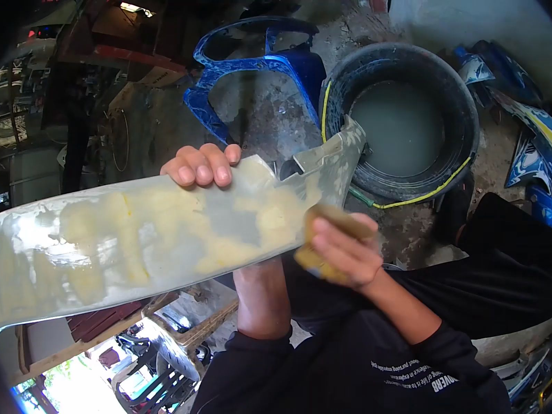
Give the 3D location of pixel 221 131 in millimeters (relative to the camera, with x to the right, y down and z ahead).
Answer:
(-185, -253, 667)

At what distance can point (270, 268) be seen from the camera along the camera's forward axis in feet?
0.665

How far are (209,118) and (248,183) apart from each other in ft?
1.784

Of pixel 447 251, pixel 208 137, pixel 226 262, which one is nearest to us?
pixel 226 262

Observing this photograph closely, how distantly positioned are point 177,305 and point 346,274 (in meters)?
1.493

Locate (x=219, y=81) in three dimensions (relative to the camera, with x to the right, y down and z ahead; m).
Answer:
(-0.256, -0.556, 0.805)

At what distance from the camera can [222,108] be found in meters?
0.821

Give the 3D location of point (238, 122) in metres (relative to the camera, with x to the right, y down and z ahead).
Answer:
(-0.150, -0.338, 0.790)

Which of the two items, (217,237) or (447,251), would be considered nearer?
(217,237)

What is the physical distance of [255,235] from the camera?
17.2 cm

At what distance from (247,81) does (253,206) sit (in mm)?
748

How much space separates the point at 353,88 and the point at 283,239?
0.423m

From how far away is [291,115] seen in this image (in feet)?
2.216

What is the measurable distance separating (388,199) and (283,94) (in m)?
0.530

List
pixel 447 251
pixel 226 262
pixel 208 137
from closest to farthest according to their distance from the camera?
pixel 226 262 < pixel 447 251 < pixel 208 137

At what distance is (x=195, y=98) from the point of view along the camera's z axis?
0.546 metres

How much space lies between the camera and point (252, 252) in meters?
0.165

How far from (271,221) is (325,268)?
0.263 feet

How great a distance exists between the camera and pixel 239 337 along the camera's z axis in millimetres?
300

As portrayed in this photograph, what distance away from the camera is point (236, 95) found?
2.510 feet

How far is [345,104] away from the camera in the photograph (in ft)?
1.467
